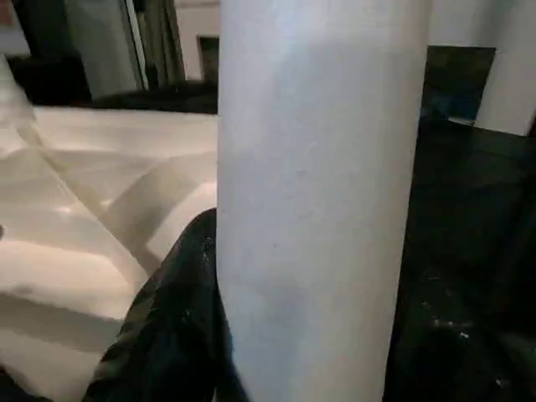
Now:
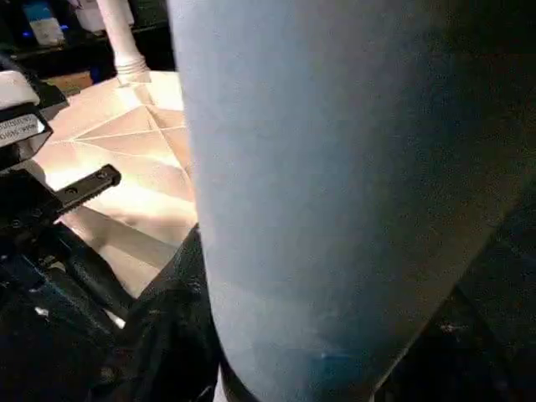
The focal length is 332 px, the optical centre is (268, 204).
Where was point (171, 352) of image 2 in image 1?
on the gripper
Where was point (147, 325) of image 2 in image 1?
on the gripper
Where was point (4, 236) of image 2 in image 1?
out of view
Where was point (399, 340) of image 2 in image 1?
on the gripper
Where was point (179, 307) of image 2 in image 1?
on the gripper
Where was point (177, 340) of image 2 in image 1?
on the gripper
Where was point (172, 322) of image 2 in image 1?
on the gripper
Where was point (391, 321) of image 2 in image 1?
on the gripper
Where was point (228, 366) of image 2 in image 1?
on the gripper
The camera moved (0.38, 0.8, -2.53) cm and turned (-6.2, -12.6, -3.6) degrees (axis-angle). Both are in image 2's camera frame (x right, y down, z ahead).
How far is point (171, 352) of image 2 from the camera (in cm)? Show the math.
In image 1: it moves with the camera, so can't triangulate
Estimated depth ≈ 6.6 cm
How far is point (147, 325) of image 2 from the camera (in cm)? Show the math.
In image 1: it moves with the camera, so can't triangulate
Estimated depth ≈ 6.7 cm
